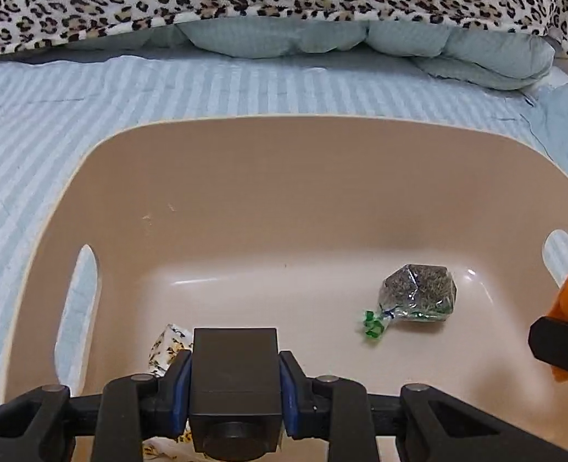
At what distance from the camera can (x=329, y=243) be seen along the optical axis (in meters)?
0.287

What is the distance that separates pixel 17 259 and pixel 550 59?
87.6 cm

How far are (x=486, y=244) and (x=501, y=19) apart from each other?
459mm

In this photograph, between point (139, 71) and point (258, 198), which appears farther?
point (139, 71)

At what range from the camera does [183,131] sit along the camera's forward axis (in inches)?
8.65

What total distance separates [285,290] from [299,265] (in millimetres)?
23

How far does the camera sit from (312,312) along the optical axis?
0.266m

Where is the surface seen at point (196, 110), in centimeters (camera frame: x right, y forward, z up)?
(-9.8, 45.1, 14.0)

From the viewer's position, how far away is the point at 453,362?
0.249 metres

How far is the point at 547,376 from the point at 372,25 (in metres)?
0.567

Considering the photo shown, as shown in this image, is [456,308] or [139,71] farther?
[139,71]

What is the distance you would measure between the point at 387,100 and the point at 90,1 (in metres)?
0.446

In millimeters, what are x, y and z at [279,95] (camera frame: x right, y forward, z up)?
(-3, 499, 170)

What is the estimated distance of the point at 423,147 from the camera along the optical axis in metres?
0.252

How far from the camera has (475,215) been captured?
285 millimetres

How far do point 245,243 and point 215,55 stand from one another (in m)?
0.426

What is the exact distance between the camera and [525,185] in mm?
253

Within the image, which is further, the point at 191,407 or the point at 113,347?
the point at 113,347

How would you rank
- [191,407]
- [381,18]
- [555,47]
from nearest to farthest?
1. [191,407]
2. [381,18]
3. [555,47]

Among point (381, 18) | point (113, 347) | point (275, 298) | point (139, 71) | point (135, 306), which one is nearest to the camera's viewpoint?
point (113, 347)

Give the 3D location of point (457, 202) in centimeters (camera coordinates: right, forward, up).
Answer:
(12.7, 28.0, 2.2)

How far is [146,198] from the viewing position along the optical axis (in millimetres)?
235

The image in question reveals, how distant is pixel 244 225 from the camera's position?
266mm
